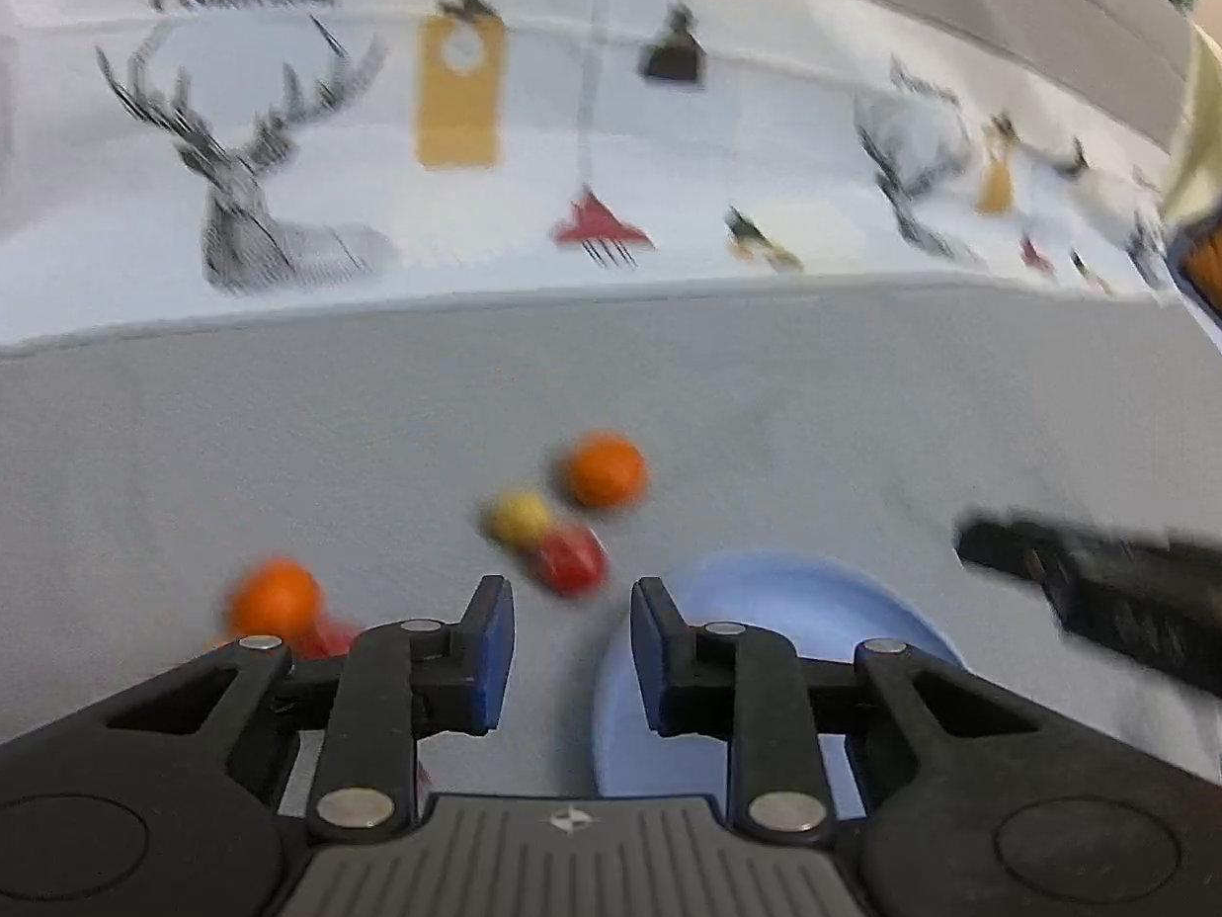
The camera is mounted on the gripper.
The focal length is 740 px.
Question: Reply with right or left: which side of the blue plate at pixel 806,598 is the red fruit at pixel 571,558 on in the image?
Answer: left

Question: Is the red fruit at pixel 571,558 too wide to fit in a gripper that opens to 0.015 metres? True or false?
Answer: true

